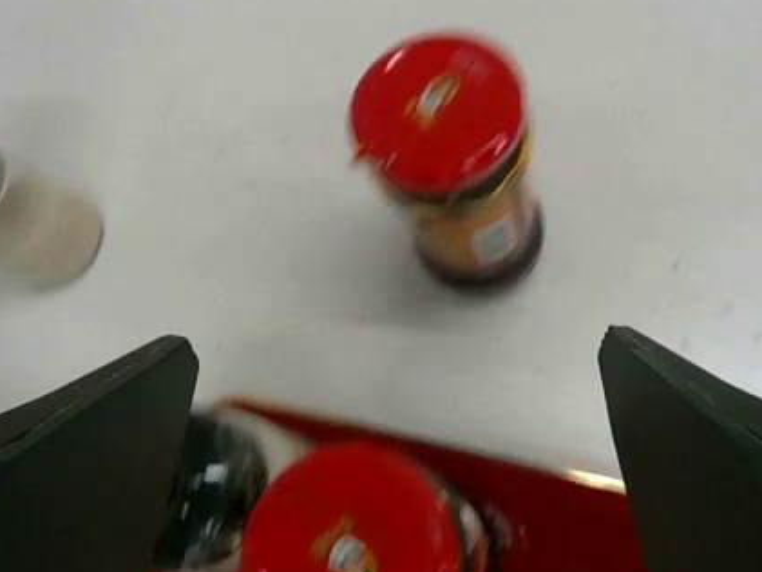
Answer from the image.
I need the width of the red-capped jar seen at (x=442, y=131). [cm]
5.9 cm
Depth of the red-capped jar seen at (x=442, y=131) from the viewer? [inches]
9.9 in
